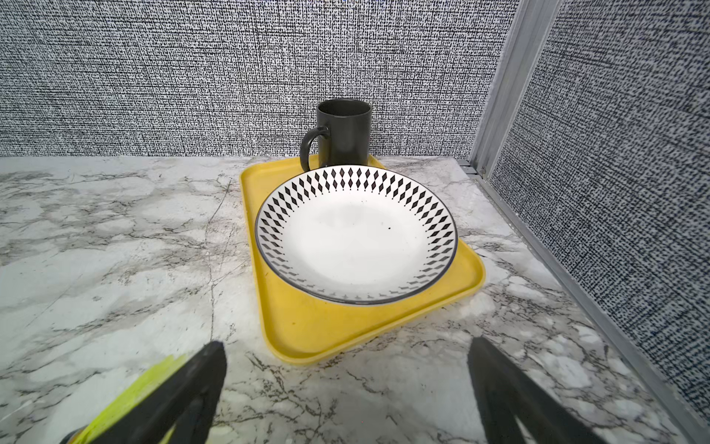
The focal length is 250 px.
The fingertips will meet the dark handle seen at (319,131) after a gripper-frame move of 1.5 inches left, 1.4 inches up and 10.5 inches forward.
